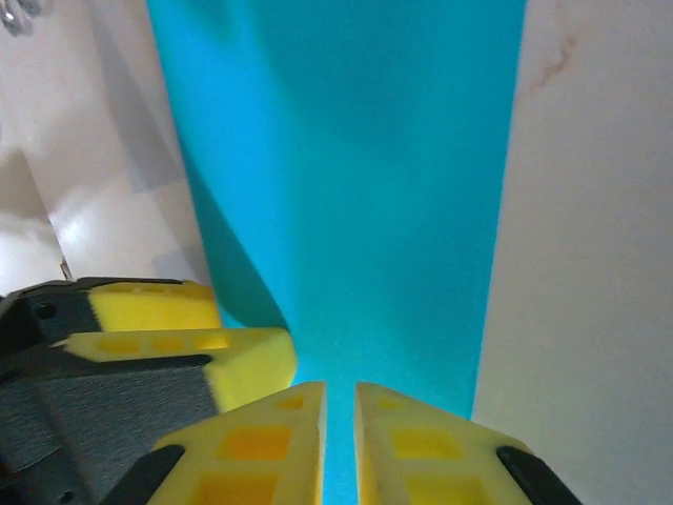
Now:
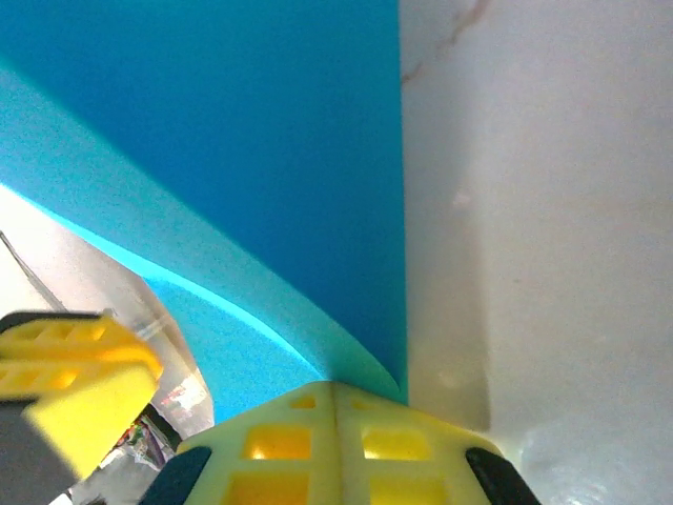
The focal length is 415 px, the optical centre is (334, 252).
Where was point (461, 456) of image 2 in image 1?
on the gripper
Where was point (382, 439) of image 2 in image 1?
moved
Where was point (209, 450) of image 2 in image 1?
on the gripper
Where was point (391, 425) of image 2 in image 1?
moved
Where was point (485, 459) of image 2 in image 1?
on the gripper
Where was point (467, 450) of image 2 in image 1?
on the gripper
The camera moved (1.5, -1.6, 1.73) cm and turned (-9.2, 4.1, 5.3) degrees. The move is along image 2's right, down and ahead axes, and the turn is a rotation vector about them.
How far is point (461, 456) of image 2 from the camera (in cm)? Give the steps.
Match in image 1: it moves with the camera, so can't triangulate
Depth by eye ≈ 6.1 cm
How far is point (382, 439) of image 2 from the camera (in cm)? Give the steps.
Match in image 1: it moved, so can't triangulate
Depth by eye ≈ 7.2 cm
